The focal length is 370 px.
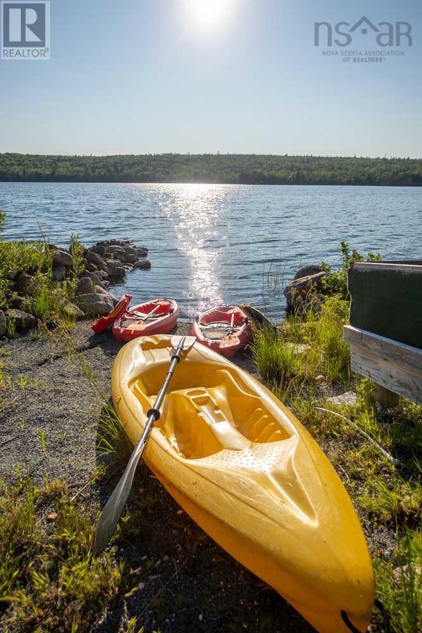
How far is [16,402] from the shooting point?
3498mm

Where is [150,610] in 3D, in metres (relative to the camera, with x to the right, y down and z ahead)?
(-0.29, 1.41, 1.78)

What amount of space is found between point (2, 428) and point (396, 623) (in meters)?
3.01

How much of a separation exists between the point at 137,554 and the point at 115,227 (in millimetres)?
21575

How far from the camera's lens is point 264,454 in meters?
2.19

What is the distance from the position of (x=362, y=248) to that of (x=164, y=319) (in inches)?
486

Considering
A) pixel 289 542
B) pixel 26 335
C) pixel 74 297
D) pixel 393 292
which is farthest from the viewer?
pixel 74 297

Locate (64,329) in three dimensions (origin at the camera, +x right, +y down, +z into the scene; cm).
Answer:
(-202, 18, 509)

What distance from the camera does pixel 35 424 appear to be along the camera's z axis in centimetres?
318

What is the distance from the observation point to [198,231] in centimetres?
2098

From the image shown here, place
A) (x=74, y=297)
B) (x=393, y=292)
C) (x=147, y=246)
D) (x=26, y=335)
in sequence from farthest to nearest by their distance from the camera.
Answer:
(x=147, y=246), (x=74, y=297), (x=26, y=335), (x=393, y=292)

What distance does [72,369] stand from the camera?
426 centimetres

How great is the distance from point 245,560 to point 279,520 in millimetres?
247

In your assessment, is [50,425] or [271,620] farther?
[50,425]

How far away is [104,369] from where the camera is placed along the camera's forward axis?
4.45 metres

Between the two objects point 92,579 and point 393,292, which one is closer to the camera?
point 92,579

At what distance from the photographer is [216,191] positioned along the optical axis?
62.7 meters

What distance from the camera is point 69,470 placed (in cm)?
267

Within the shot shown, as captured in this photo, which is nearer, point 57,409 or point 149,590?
point 149,590

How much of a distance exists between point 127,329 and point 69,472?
117 inches

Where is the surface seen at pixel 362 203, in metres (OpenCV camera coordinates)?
(15.97, -11.88, 38.94)

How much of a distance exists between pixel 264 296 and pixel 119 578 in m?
8.06

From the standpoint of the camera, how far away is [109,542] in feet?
7.01
